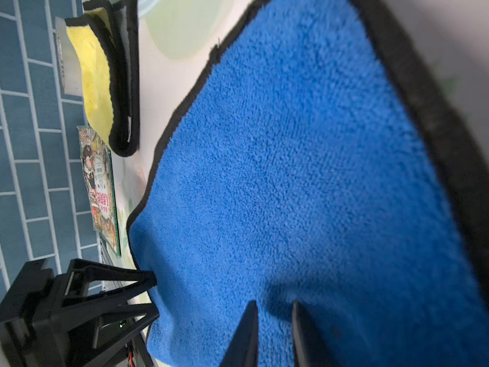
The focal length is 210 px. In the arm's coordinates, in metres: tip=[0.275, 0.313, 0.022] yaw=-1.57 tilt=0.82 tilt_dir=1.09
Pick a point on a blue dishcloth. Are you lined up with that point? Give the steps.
Blue dishcloth: pixel (298, 204)
Where the gripper would land if lowered vertically: (281, 300)
Gap right in the picture ≈ 0.009 m
Gap up in the picture ≈ 0.045 m
Picture right, in the arm's axes = (cos(yaw), sin(yaw)) = (cos(-1.57), sin(-1.57)) = (0.001, -1.000)
Picture up, in the arm's axes = (-sin(yaw), cos(yaw)) = (1.000, 0.001)
Move = gap right × picture right + gap up × picture up = 0.009 × (0.001, -1.000) + 0.045 × (1.000, 0.001) = (0.045, -0.009) m
New position = tip + move = (0.275, 0.313) + (0.045, -0.009) = (0.320, 0.304) m
Distance to move = √(0.045² + (-0.009)²) = 0.046 m
Lined up (within 0.02 m)? 0.046 ≥ 0.02, so no
